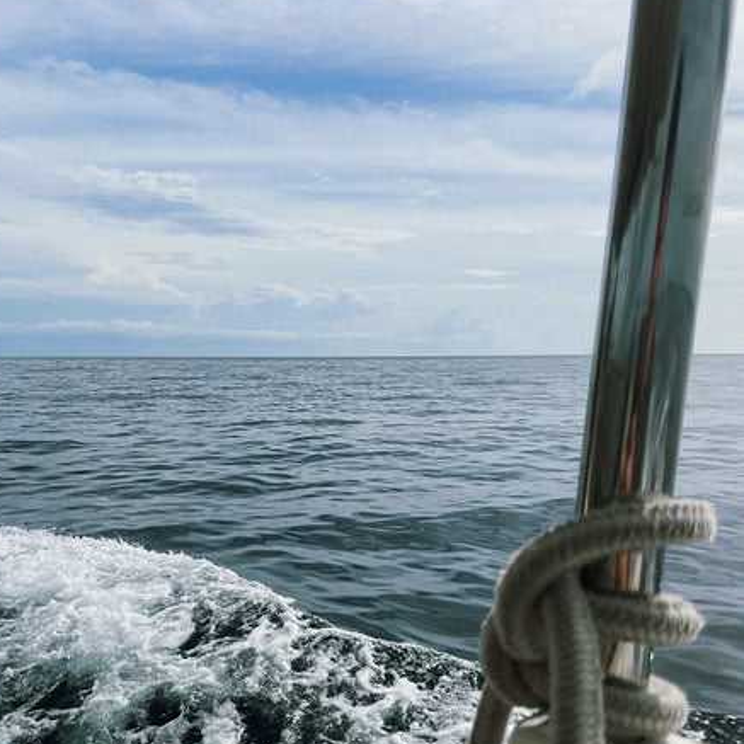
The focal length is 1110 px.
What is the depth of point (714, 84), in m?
0.462
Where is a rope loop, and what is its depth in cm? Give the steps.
Position in the image: (605, 610)
Edge pixels: (530, 707), (673, 499)
Apparent size = sqrt((673 - 530)^2 + (707 - 499)^2) = 252 px
Actual size ≈ 11.0 cm
Depth = focal length * actual size / apparent size = 1110 * 11.0 / 252 = 48.5 cm
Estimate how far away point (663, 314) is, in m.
0.488
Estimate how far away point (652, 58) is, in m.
0.464
